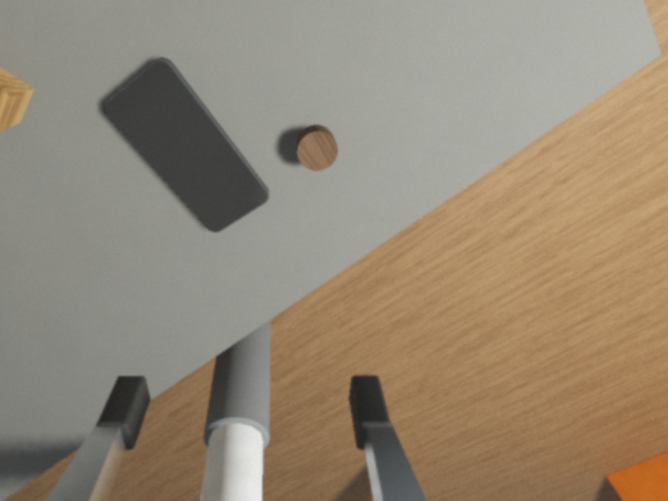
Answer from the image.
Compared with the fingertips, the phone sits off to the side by 0.08 meters to the left.
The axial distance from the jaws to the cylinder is 0.27 meters.
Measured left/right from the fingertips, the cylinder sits 0.04 meters to the right.
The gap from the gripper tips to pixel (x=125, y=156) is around 0.32 meters.
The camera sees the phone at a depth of 0.37 meters.
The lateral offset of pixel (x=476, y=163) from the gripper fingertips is 0.19 meters to the right.
